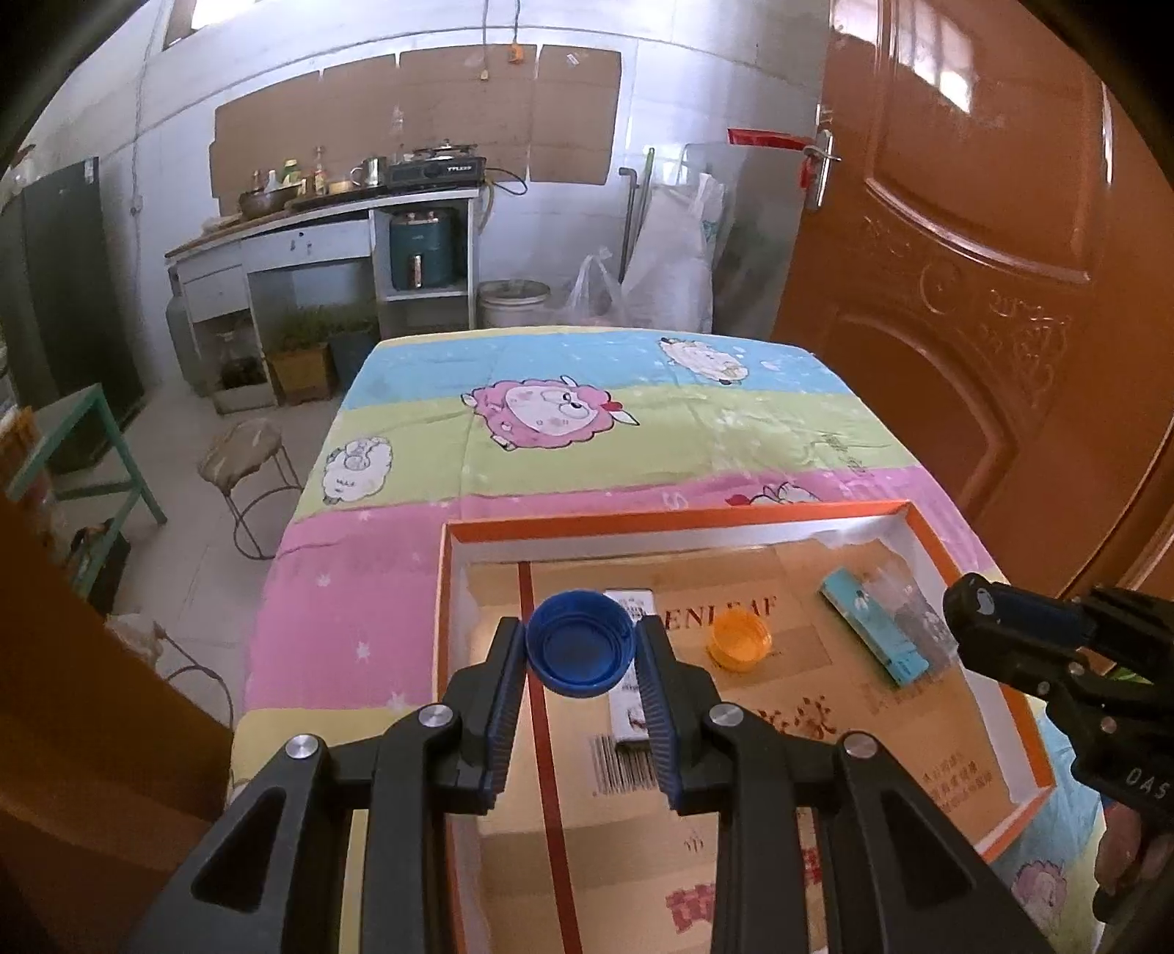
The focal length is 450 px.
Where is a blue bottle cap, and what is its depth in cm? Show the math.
Position in the image: (580, 643)
Edges: (580, 589), (580, 698)
Apparent span = 698 − 589 = 109 px
Physical span ≈ 3.1 cm
Distance from the camera = focal length × physical span / apparent span = 450 × 3.1 / 109 = 12.8 cm
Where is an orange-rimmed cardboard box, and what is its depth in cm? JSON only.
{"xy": [676, 514], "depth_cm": 22.8}
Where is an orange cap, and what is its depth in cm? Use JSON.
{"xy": [739, 637], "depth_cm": 19.7}
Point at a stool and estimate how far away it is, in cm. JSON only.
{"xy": [246, 456], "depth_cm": 85.2}
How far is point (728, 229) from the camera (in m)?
1.25
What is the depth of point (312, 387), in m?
1.46
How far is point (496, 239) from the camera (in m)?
1.56
